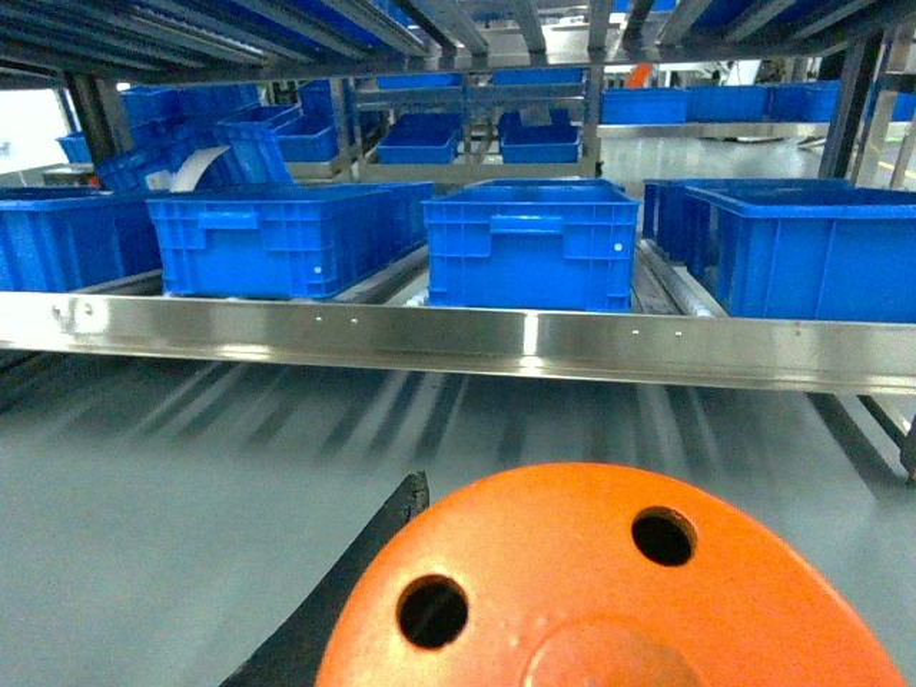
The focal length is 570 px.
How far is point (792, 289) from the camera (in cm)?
76.6
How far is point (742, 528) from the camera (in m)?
0.080
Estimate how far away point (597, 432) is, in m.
1.167
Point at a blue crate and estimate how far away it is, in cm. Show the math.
Location: (525, 244)
Edges: (430, 240), (633, 247)
Size in the image = √((633 - 430)² + (247 - 240)²) = 203 px
Actual size ≈ 29.1 cm
Distance = focal length × actual size / size in the image = 570 × 29.1 / 203 = 81.7 cm
